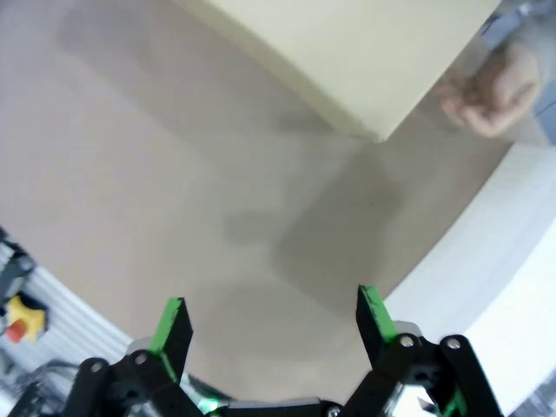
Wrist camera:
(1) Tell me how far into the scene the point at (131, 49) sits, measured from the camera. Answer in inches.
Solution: The point at (131, 49) sits about 10.7 inches away.
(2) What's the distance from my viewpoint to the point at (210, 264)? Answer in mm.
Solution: About 345 millimeters.
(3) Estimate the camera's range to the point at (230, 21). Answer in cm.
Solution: The depth is 17.9 centimeters.
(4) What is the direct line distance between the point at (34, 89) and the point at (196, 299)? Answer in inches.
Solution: approx 12.9 inches
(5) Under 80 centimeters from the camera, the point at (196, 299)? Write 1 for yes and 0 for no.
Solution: 1
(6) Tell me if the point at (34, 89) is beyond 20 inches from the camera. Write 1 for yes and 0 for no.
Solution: 0
